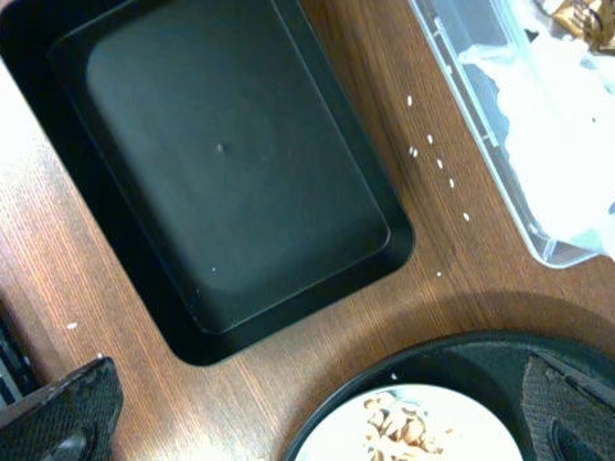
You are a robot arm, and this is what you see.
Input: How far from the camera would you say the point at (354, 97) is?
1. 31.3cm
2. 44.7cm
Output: 1
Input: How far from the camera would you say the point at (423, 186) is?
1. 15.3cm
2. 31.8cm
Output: 2
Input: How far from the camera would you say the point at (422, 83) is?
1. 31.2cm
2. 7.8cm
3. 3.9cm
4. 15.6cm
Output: 1
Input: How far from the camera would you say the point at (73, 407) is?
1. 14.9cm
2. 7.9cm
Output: 2
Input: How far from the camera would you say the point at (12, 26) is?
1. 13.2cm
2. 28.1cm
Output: 2
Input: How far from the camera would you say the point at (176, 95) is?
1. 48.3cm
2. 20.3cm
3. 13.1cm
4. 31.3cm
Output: 4
